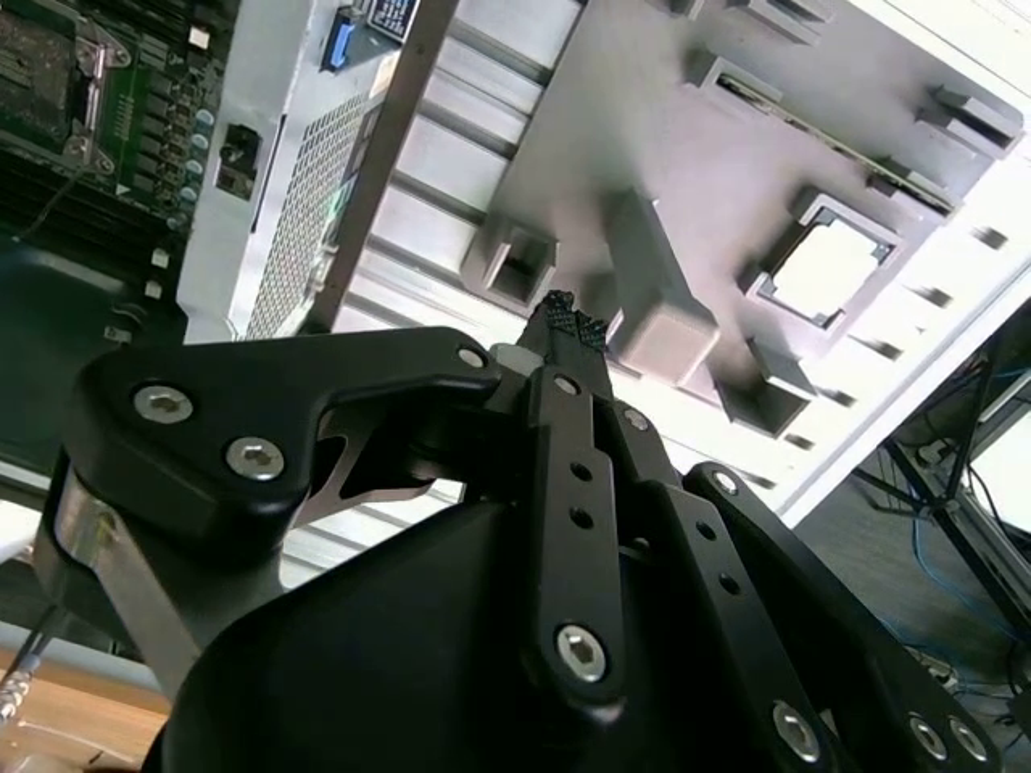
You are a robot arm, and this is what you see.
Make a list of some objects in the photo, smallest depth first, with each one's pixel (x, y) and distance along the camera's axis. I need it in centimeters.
1. gray plastic block: [662, 330]; 22.2 cm
2. gray plastic block: [706, 70]; 28.5 cm
3. gray plastic block: [965, 119]; 29.0 cm
4. square computer chip: [37, 52]; 29.6 cm
5. gray plastic block: [907, 200]; 30.7 cm
6. green circuit board: [111, 105]; 30.8 cm
7. gray plastic block: [812, 202]; 32.1 cm
8. gray plastic block: [508, 263]; 34.9 cm
9. gray plastic block: [770, 406]; 38.1 cm

